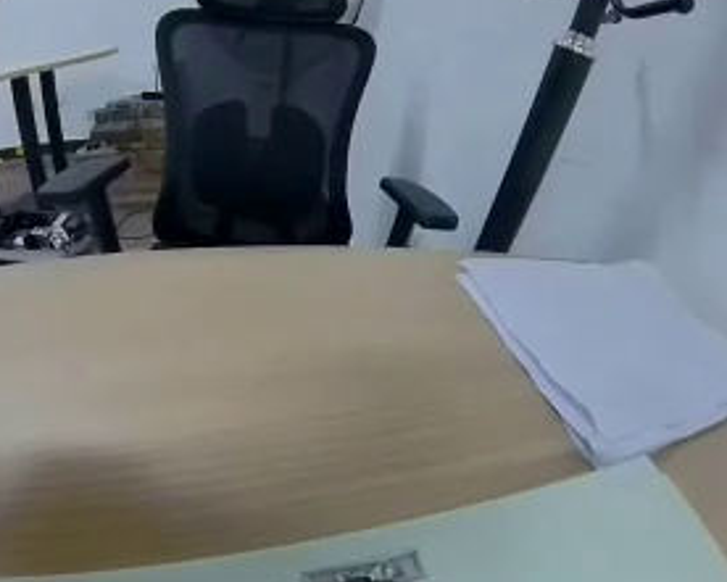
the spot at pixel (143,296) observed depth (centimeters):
27
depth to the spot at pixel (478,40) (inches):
35
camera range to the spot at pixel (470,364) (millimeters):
275
